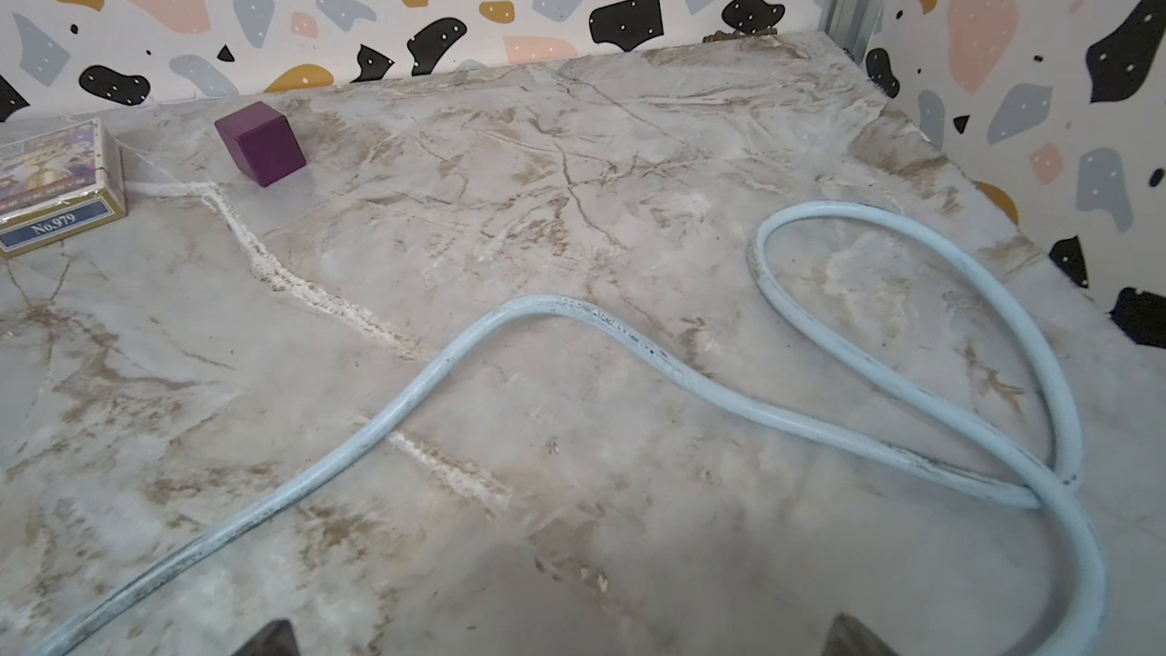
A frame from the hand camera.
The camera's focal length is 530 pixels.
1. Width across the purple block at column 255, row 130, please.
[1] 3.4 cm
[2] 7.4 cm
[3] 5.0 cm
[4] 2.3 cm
[1]
